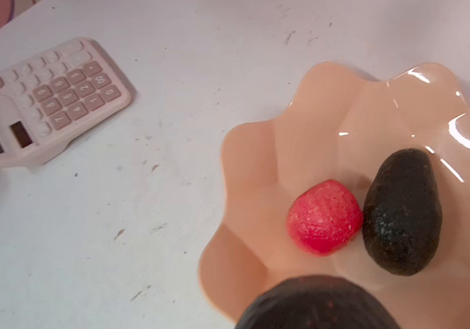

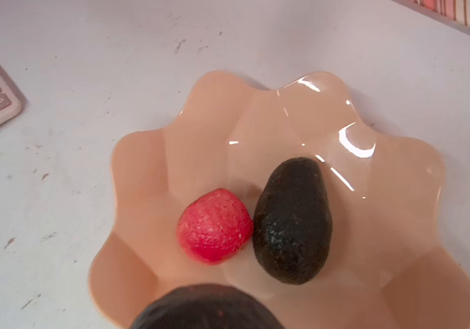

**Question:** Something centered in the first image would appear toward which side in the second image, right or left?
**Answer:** left

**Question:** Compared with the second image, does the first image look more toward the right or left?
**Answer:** left

